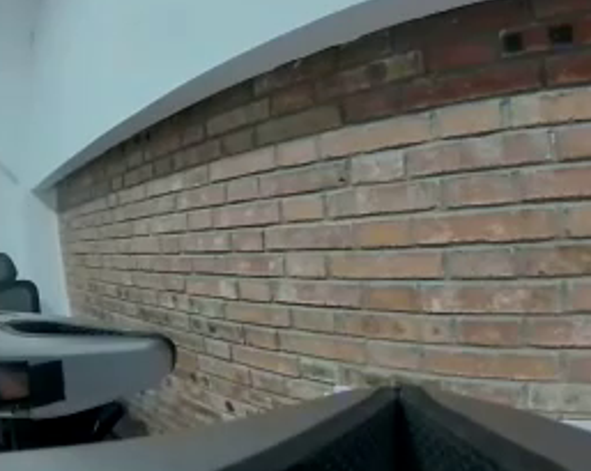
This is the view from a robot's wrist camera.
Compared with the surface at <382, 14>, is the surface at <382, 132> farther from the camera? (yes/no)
yes

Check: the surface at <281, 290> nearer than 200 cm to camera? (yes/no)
yes

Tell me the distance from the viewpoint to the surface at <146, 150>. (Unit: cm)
115.2 cm

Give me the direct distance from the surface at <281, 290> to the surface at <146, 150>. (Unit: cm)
70.9 cm

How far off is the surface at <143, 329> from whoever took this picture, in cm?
129.7 cm

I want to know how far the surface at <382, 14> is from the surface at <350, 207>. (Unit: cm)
33.9 cm

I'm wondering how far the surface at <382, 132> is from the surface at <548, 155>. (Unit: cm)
28.5 cm

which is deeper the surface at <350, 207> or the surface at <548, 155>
the surface at <350, 207>

